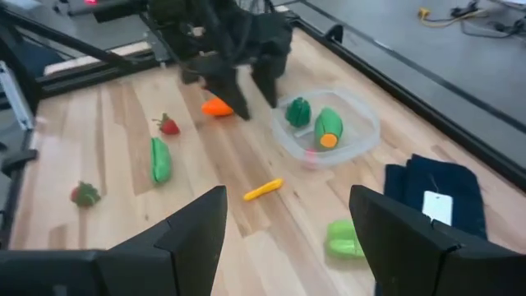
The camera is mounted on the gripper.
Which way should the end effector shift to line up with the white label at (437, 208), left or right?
right

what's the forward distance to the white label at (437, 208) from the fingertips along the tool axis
22.8 centimetres

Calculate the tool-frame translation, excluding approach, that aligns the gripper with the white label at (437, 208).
right by 23.6 centimetres, down by 15.5 centimetres

